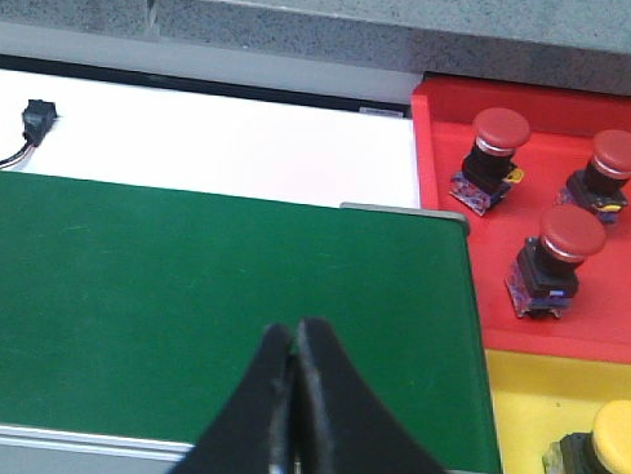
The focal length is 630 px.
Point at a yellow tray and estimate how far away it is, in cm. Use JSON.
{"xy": [547, 399], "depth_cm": 38.3}
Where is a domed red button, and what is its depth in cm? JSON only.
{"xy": [573, 233], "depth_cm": 37.1}
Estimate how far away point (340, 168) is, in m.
0.504
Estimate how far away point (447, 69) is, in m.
0.500
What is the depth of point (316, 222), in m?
0.372
